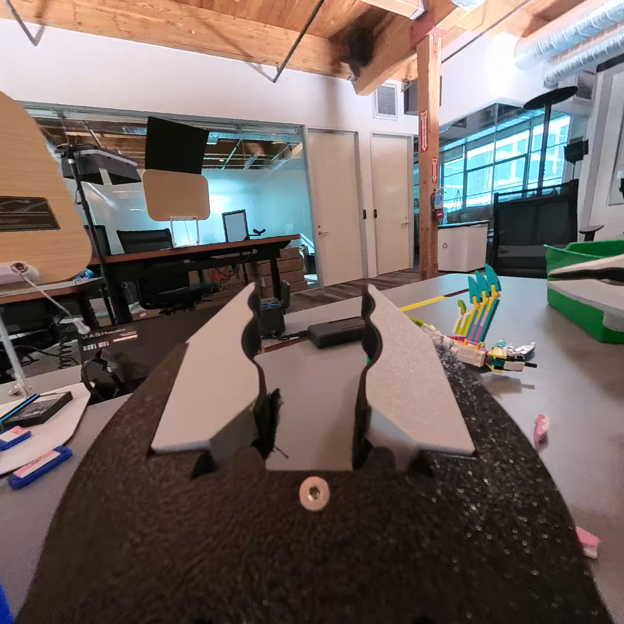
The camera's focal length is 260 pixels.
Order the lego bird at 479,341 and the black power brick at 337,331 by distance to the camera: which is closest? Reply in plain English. Looking at the lego bird at 479,341 and the black power brick at 337,331, what sits nearer the lens is the lego bird.
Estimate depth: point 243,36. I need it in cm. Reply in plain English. Point 243,36 appears at a camera distance of 317.7 cm.
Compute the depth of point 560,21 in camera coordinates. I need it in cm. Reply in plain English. In camera coordinates, point 560,21 has a depth of 316.8 cm.
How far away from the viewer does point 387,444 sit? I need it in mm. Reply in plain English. The camera is separated from point 387,444 by 69 mm.
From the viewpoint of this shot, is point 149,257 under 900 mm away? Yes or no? No
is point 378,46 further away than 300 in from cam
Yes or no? No
